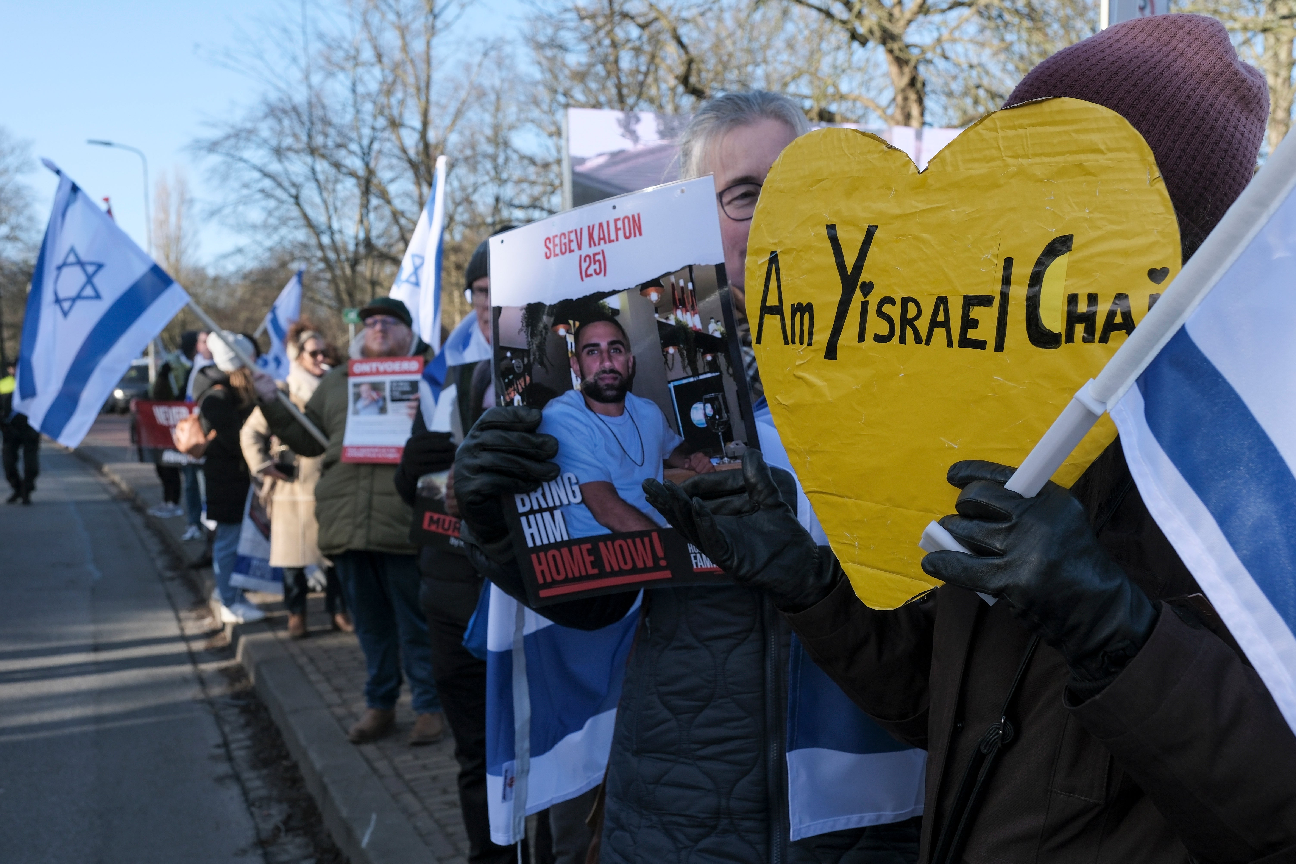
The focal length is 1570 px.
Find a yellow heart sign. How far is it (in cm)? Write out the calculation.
Position in the image: (945, 308)
Edges: (805, 487), (1104, 110)
Size in pixels = √((1104 - 805)² + (487 - 110)²) = 481 px
Actual size ≈ 39.8 cm
Depth = focal length × actual size / size in pixels = 1570 × 39.8 / 481 = 129.9 cm
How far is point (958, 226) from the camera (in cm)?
128.5
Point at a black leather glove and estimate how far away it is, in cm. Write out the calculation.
Position in the image: (1045, 570)
Edges: (949, 479), (1133, 656)
Size in pixels = √((1133 - 949)² + (656 - 479)²) = 255 px
Actual size ≈ 19.0 cm
Depth = focal length × actual size / size in pixels = 1570 × 19.0 / 255 = 117.0 cm
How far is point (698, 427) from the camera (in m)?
1.559
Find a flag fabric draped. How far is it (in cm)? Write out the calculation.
Position in the image: (837, 729)
Edges: (760, 403), (861, 827)
Size in pixels = √((861 - 760)² + (827 - 403)²) = 436 px
Actual size ≈ 45.3 cm
Depth = focal length × actual size / size in pixels = 1570 × 45.3 / 436 = 163.1 cm
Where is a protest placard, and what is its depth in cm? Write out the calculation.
Position in the image: (618, 384)
Edges: (607, 590), (634, 193)
Size in pixels = √((634 - 607)² + (590 - 193)²) = 398 px
Actual size ≈ 41.0 cm
Depth = focal length × actual size / size in pixels = 1570 × 41.0 / 398 = 161.7 cm
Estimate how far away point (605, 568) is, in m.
1.645
